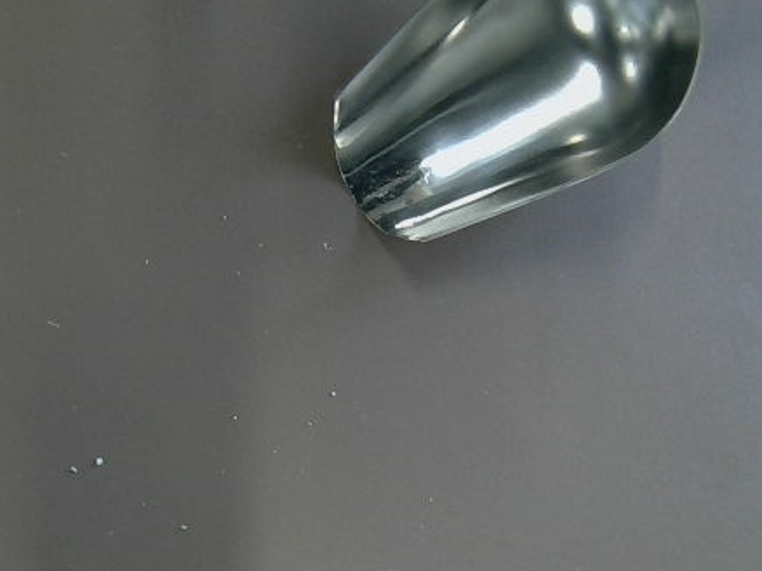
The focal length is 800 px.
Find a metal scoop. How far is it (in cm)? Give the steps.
Location: (522, 96)
Edges: (334, 152), (696, 3)
Apparent size = √((696 - 334)² + (152 - 3)²) = 391 px
Physical size ≈ 15.0 cm
Depth = focal length × physical size / apparent size = 800 × 15.0 / 391 = 30.7 cm
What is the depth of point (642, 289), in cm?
34.8
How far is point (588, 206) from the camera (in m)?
0.347
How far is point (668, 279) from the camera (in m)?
0.348
